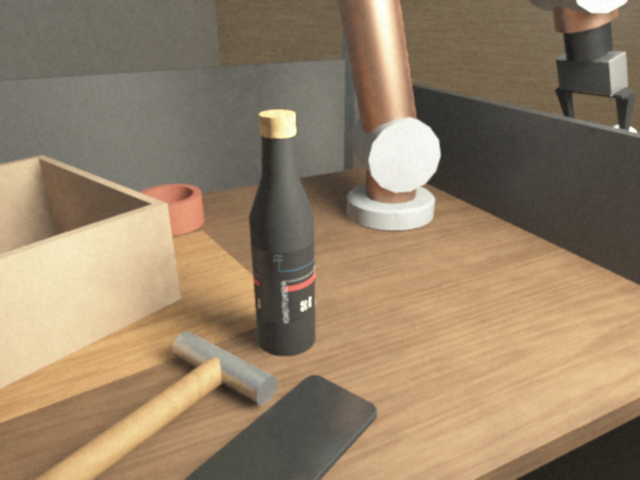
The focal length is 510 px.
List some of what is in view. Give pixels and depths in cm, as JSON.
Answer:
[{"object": "hammer", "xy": [167, 407], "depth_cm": 40.7}]

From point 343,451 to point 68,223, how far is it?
0.529 meters

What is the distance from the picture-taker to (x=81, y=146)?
100.0 cm

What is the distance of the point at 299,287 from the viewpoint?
1.539 ft

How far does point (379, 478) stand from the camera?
371mm

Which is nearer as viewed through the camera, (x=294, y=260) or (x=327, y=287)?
(x=294, y=260)

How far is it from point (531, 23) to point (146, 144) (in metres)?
3.174

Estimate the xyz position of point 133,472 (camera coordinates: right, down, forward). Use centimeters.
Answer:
(-13.9, 17.4, 37.7)

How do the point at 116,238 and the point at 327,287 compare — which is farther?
the point at 327,287

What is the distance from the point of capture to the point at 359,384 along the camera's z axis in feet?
1.514

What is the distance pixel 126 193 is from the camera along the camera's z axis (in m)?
0.573

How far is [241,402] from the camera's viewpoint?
0.442m

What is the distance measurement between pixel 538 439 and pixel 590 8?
0.560 metres

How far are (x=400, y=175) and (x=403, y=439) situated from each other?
419 millimetres

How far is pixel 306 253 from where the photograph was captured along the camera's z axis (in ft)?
1.511

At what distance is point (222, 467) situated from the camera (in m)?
0.371

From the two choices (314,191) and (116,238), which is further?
(314,191)

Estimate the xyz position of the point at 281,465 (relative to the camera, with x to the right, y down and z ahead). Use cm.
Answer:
(-2.8, 16.6, 37.2)
